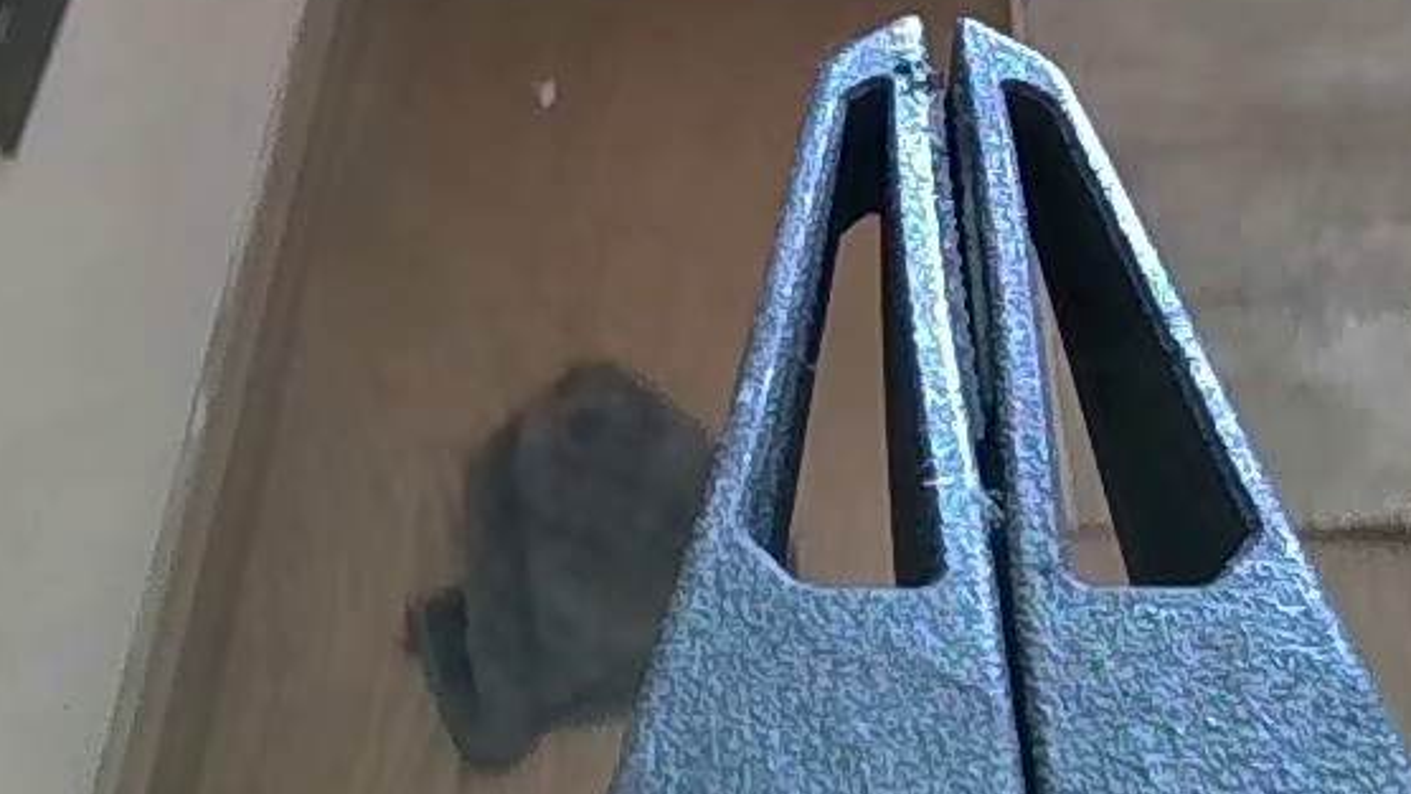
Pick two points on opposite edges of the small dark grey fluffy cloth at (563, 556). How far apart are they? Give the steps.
Actual size: about 20.4 cm
Edges: (478, 764), (636, 379)
Apparent size = sqrt((636 - 478)^2 + (764 - 379)^2) = 416 px
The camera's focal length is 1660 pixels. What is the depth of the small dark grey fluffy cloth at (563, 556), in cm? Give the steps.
Depth = focal length * actual size / apparent size = 1660 * 20.4 / 416 = 81.4 cm
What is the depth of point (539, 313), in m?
0.887
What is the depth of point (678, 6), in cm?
102.0
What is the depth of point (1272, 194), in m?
0.943
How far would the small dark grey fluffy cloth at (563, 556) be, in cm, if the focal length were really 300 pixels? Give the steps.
Depth = focal length * actual size / apparent size = 300 * 20.4 / 416 = 14.7 cm
